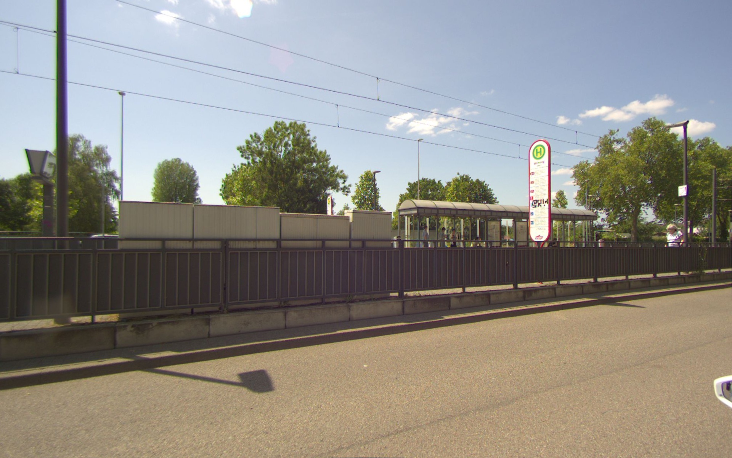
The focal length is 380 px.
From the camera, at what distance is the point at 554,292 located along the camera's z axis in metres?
8.20

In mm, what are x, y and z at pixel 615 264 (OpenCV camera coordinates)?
(6355, 806, 9659)

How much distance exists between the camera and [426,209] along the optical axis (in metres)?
20.4

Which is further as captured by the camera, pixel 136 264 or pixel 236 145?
pixel 236 145

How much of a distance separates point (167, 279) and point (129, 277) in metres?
0.41

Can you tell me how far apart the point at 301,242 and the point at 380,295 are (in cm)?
158

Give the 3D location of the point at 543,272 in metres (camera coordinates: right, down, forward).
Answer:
(3.88, 0.87, 8.31)

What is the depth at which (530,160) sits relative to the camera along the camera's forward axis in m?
8.74

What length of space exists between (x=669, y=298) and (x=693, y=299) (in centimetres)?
53

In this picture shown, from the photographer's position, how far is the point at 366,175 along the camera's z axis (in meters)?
40.6

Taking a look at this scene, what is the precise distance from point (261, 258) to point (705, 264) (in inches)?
567

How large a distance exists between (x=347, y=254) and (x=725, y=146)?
267 feet

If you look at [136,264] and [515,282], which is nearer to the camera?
[136,264]

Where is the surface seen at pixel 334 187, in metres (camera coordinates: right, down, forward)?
(-4.60, -5.58, 49.84)

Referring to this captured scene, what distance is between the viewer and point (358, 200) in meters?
40.5

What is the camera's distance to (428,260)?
6.65 meters

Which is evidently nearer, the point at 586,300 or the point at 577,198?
the point at 586,300

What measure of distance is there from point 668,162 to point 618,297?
5848cm

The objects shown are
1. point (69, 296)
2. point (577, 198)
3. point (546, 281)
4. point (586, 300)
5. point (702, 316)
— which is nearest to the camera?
point (69, 296)

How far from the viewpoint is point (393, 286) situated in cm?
633

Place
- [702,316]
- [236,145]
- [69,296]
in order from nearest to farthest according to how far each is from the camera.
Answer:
[69,296] → [702,316] → [236,145]

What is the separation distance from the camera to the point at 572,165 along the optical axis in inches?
2427

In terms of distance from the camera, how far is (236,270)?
5.09m
